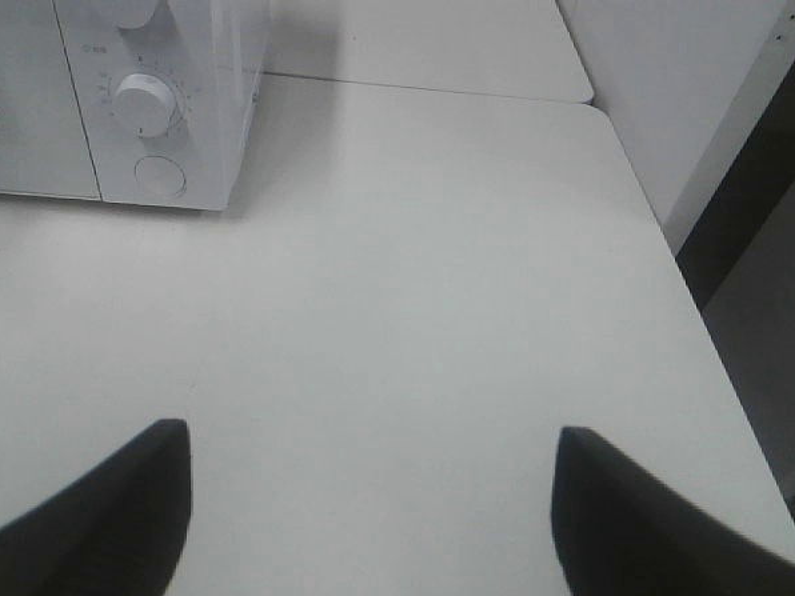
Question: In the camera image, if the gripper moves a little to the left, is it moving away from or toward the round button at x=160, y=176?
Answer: toward

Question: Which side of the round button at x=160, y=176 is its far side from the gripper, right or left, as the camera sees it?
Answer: left

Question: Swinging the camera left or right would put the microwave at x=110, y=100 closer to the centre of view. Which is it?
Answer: left

